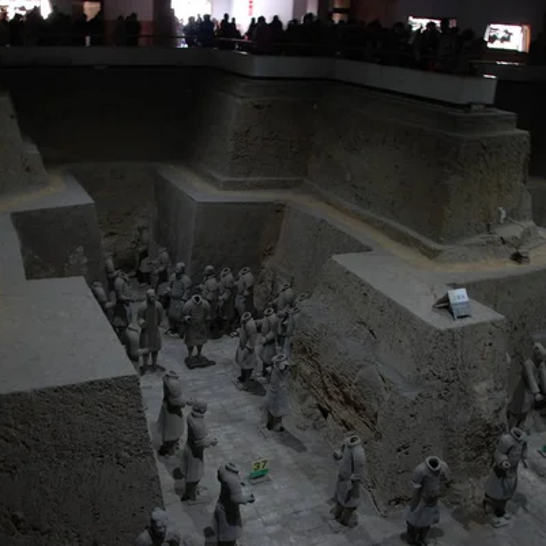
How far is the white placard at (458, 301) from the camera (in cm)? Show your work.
Edge pixels: (456, 288), (461, 318)
Real span ≈ 28.2 cm
Apparent span = √((461 − 456)² + (318 − 288)²) = 30 px
Focal length ≈ 650 px
Depth = focal length × real span / apparent span = 650 × 28.2 / 30 = 611.0 cm
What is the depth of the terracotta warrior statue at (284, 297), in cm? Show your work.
Edge pixels: (284, 283), (284, 309)
Real span ≈ 33.8 cm
Apparent span = 309 − 283 = 26 px
Depth = focal length × real span / apparent span = 650 × 33.8 / 26 = 845.0 cm
